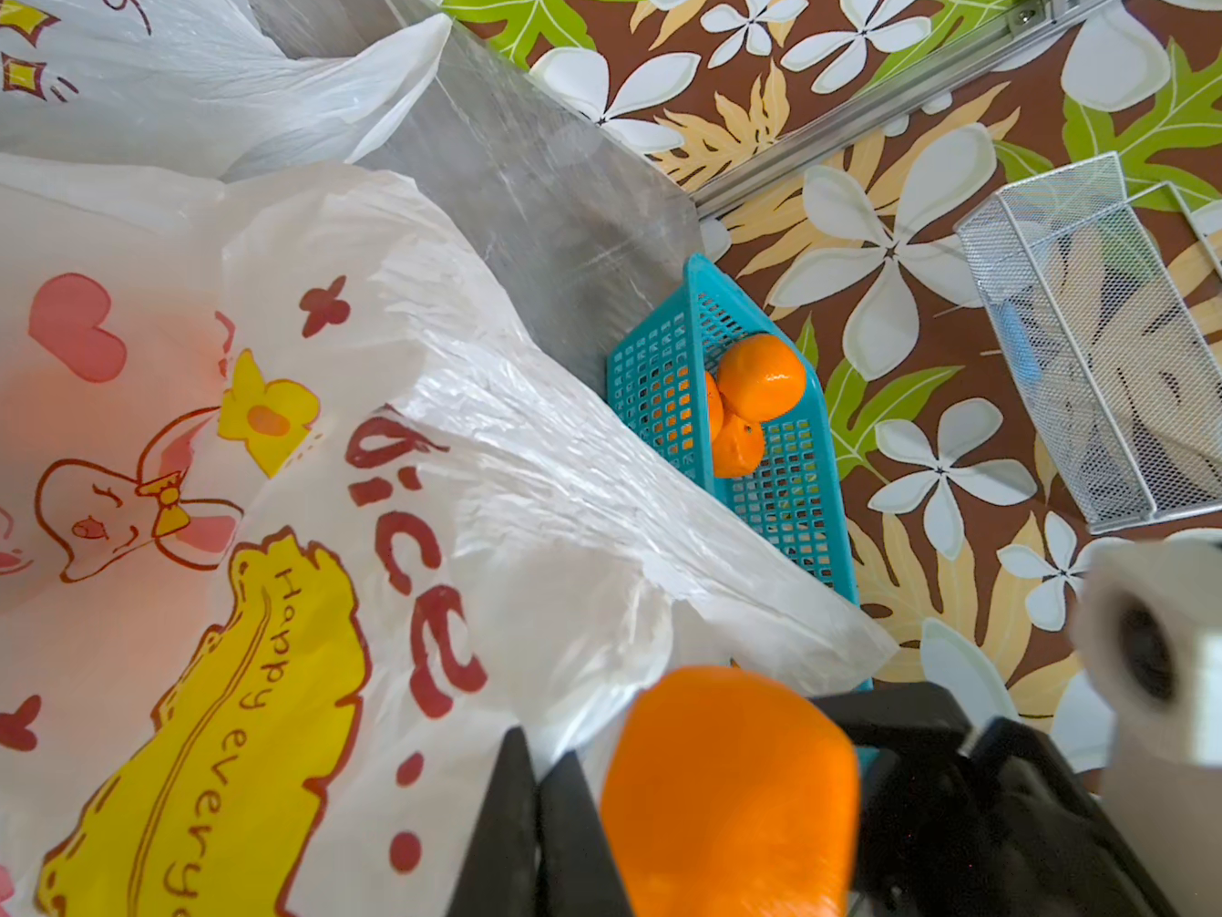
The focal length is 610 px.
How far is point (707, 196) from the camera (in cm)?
82.0
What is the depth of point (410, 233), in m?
0.171
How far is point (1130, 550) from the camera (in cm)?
12.9
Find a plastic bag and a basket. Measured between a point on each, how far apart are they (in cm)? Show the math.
Plastic bag: at (29, 19), depth ≈ 24.6 cm
Basket: at (1134, 410), depth ≈ 53.8 cm
Offset across the image ≈ 74.5 cm
Depth offset = 53.8 - 24.6 = 29.2 cm
Straight-line distance = √(offset across the image² + depth offset²) = √(74.5² + 29.2²) = 80.0 cm
